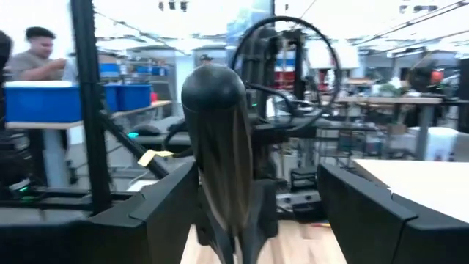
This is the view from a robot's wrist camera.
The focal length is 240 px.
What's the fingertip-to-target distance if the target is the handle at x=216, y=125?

Roughly 3.0 centimetres

